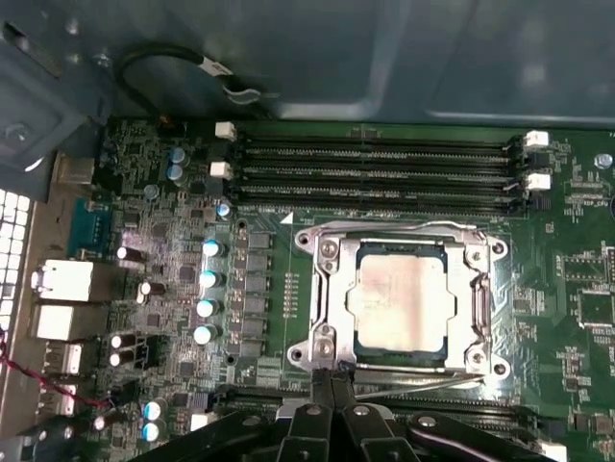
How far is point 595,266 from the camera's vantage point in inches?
7.13

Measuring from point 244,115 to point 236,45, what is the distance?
0.055m

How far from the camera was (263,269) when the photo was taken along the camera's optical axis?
0.604ft

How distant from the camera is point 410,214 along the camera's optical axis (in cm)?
18.9

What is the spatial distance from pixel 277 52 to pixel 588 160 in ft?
0.532

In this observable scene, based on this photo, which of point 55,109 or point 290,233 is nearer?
point 55,109

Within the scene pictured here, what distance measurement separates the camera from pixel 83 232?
0.191 meters

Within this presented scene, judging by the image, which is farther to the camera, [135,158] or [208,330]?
[135,158]

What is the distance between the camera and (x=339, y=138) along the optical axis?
7.73 inches

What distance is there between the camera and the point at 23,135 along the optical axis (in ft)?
0.451

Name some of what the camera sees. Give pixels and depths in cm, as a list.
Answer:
- cpu (399, 302): 17.6 cm

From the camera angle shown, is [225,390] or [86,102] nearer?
[86,102]

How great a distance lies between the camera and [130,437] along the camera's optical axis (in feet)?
0.599

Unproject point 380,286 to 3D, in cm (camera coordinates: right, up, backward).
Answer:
(3.5, -2.3, -17.8)

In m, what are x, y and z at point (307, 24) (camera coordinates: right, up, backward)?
(0.001, 0.076, -0.136)

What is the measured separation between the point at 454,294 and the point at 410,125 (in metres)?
0.088

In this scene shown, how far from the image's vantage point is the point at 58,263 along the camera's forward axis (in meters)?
0.167

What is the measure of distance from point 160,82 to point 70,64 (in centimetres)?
3.7
